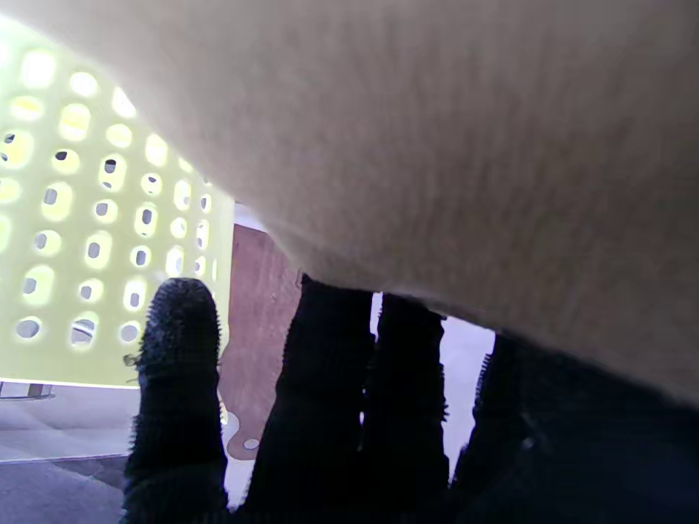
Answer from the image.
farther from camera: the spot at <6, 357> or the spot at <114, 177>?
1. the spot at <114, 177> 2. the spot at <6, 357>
1.
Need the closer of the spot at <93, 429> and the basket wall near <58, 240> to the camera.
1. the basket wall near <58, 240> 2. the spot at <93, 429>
1.
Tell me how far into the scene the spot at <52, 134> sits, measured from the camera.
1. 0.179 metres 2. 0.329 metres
1.
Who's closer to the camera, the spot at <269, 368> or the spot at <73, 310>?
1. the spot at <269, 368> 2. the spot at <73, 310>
2.
